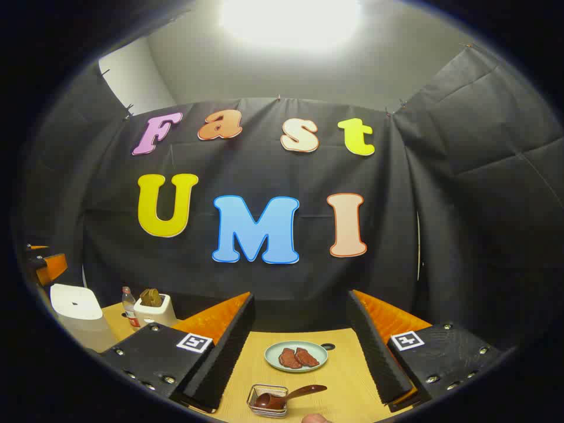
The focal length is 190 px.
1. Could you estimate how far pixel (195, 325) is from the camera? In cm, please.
8 centimeters.
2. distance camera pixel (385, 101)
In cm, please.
159 centimeters.
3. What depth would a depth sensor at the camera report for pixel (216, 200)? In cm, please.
79 centimeters.
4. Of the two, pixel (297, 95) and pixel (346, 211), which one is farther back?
Pixel (297, 95).
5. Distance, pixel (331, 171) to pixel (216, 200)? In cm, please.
54 centimeters.
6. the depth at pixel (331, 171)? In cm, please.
85 centimeters.
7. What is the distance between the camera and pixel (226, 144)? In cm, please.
85 centimeters.
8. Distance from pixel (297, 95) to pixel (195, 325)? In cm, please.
259 centimeters.
